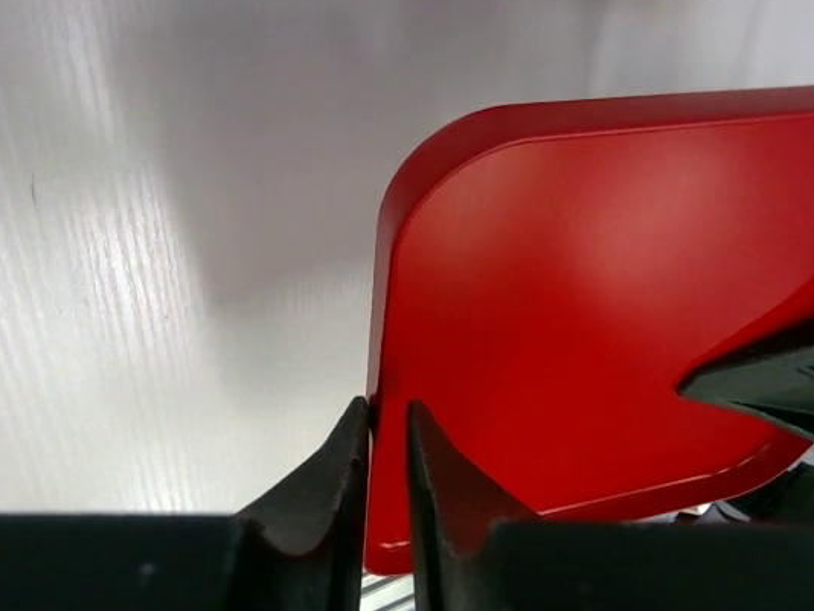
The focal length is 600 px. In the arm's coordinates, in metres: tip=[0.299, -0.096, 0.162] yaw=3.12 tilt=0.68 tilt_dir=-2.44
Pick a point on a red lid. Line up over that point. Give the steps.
Red lid: pixel (578, 250)
Where the gripper would land: (212, 248)
Offset right in the image ≈ 0.042 m
Offset up in the image ≈ 0.038 m
Image right, in the arm's axes = (cos(yaw), sin(yaw)) = (cos(3.12), sin(3.12)) = (-1.000, 0.022)
Image up, in the arm's axes = (-sin(yaw), cos(yaw)) = (-0.022, -1.000)
Move = offset right × image right + offset up × image up = 0.042 × (-1.000, 0.022) + 0.038 × (-0.022, -1.000) = (-0.043, -0.037) m
Target = tip + move = (0.299, -0.096) + (-0.043, -0.037) = (0.256, -0.133) m
Distance to move = √((-0.043)² + (-0.037)²) = 0.057 m
Lined up already (within 0.02 m)? 0.057 ≥ 0.02, so no
